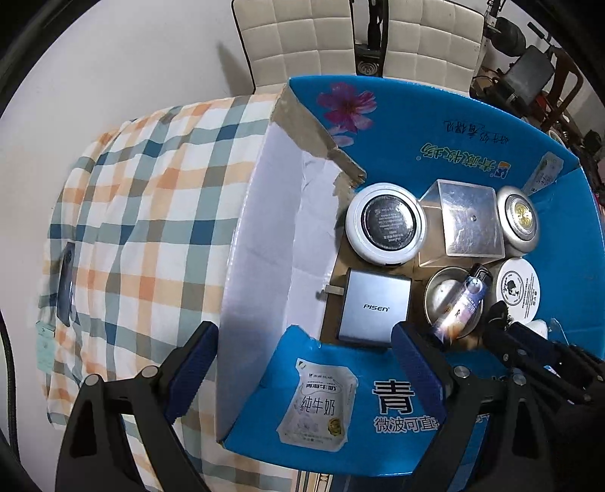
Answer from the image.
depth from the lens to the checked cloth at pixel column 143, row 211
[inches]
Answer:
Roughly 10.4 in from the viewpoint.
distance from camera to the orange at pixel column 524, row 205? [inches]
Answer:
I can't find the orange in this picture.
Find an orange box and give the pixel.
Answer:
I can't spot any orange box.
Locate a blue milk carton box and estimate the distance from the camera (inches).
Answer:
column 416, row 125, 6.2 in
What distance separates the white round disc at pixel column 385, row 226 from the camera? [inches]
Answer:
Depth: 7.5 in.
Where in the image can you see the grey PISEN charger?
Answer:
column 373, row 307
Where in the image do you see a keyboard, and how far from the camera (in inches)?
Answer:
The camera can't see the keyboard from here.
